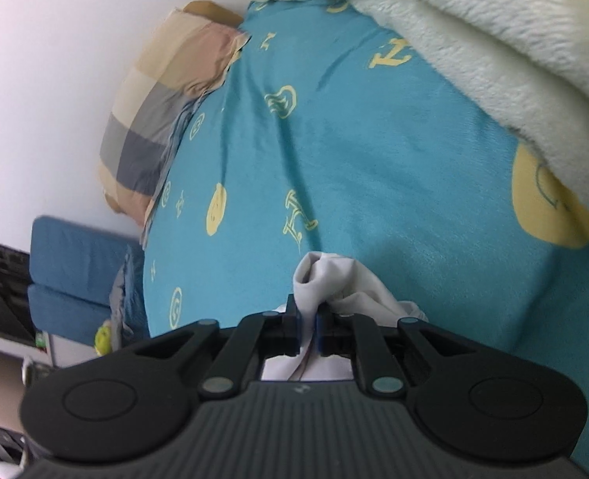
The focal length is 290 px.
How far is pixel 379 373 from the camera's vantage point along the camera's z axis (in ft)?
0.200

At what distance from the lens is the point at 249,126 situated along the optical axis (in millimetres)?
420

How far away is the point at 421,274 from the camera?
0.169 meters

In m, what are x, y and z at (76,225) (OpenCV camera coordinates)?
(-1.011, -0.059, 1.069)

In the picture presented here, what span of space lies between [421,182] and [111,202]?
1159 mm

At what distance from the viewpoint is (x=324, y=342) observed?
0.097m

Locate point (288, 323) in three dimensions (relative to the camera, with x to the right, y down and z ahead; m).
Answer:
(-0.002, 0.030, 0.103)

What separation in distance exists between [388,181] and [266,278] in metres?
0.144

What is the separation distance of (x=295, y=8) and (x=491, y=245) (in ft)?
1.707

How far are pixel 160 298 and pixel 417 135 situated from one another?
581 millimetres

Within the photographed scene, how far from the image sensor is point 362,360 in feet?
0.223

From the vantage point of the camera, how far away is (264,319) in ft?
0.322

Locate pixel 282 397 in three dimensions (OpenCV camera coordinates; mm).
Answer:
(-3, 33, 54)

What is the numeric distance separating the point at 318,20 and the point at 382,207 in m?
0.327

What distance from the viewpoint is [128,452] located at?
1.31 inches

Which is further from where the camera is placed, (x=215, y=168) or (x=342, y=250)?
(x=215, y=168)

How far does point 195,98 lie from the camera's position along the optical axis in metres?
0.743

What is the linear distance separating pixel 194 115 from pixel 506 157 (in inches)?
31.33

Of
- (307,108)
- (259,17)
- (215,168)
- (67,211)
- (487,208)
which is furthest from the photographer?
(67,211)

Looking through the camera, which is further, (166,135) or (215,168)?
(166,135)

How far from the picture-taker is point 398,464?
1.37 inches

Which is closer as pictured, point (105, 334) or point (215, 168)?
point (215, 168)

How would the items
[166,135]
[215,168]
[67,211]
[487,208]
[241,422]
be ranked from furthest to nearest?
1. [67,211]
2. [166,135]
3. [215,168]
4. [487,208]
5. [241,422]
